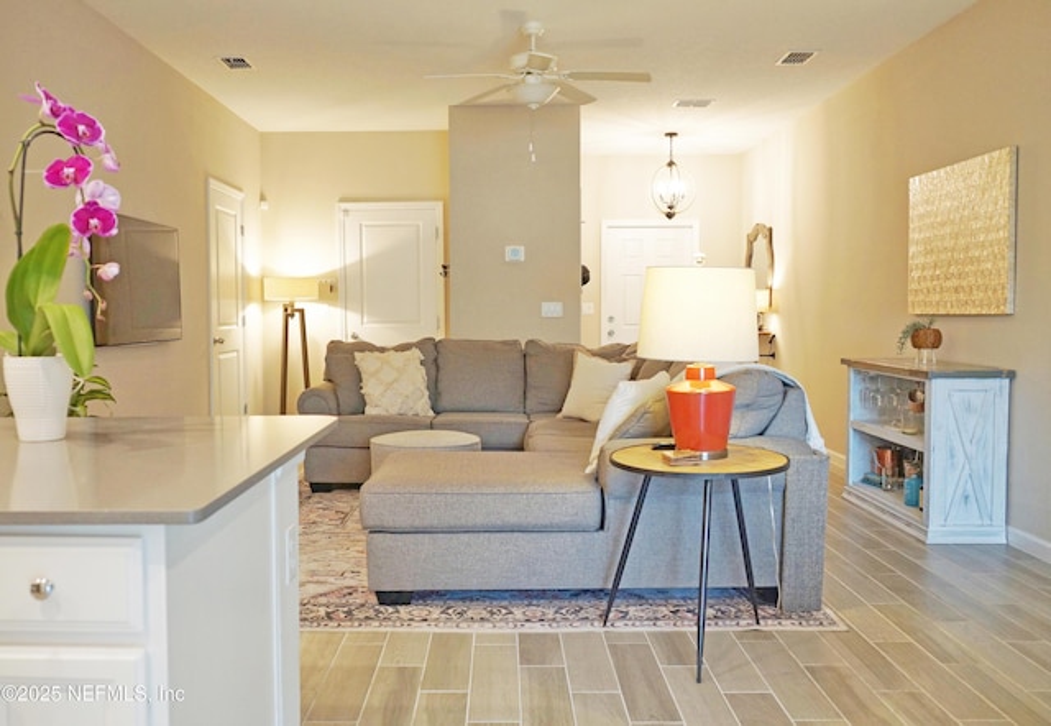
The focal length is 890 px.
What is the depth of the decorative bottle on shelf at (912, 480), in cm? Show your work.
Edge pixels: (913, 458), (912, 507)
Actual size ≈ 25.3 cm
Size in pixels = √((913 - 912)² + (507 - 458)²) = 49 px
Depth = focal length × actual size / size in pixels = 890 × 25.3 / 49 = 459.5 cm
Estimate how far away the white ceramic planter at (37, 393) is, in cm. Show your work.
Edge pixels: (37, 356), (37, 442)
Actual size ≈ 16.6 cm
Size in pixels = 442 - 356 = 86 px
Depth = focal length × actual size / size in pixels = 890 × 16.6 / 86 = 171.8 cm
